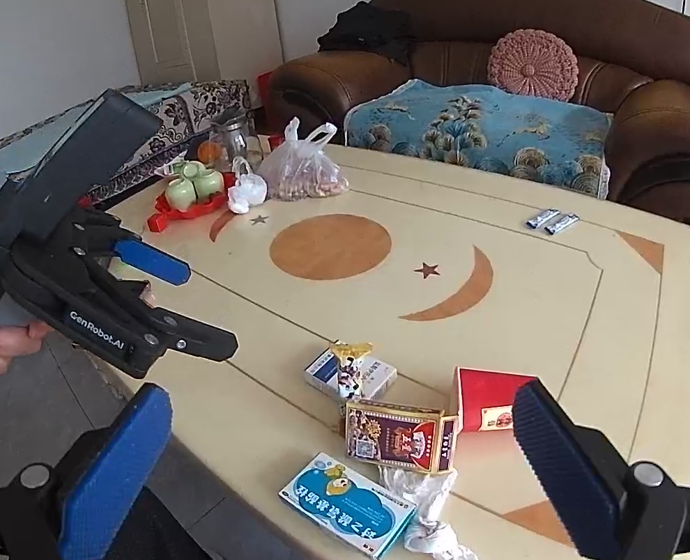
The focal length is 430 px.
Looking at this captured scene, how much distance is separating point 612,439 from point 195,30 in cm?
302.3

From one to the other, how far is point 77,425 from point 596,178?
1.633 m

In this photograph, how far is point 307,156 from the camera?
0.853 meters

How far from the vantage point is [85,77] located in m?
2.794

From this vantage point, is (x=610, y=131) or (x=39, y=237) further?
(x=610, y=131)

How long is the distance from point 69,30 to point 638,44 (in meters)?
3.801

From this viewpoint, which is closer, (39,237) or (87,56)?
(39,237)

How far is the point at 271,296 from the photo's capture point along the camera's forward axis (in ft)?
2.066

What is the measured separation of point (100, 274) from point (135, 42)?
3.812 m

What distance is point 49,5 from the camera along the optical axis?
2271 mm

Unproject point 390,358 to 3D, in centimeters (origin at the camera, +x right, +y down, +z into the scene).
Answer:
(5.5, 9.4, 50.7)

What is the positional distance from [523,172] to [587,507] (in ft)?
4.073

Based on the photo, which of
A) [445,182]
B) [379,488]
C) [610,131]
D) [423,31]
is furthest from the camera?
[423,31]

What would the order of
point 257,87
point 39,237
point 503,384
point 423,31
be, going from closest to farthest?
point 39,237
point 503,384
point 423,31
point 257,87

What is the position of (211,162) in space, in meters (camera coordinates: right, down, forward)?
(-0.340, -0.297, 1.025)

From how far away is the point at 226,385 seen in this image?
1.633 feet

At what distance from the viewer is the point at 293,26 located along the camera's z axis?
2559mm

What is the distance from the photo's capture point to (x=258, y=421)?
1.485 ft

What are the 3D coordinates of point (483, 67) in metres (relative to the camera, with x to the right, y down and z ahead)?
(0.583, -0.886, 1.569)

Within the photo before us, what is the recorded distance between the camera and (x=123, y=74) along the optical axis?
3055 mm

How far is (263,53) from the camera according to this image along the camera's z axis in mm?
2653

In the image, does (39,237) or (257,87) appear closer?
(39,237)

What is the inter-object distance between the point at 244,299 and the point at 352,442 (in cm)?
31.6
